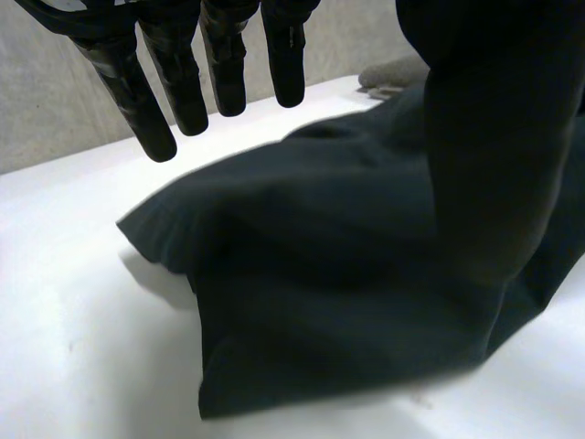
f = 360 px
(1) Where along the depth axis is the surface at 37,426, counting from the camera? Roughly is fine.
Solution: 17 centimetres from the camera.
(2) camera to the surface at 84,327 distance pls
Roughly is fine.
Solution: Somewhere near 23 centimetres.
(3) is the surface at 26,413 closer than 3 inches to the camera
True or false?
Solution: false
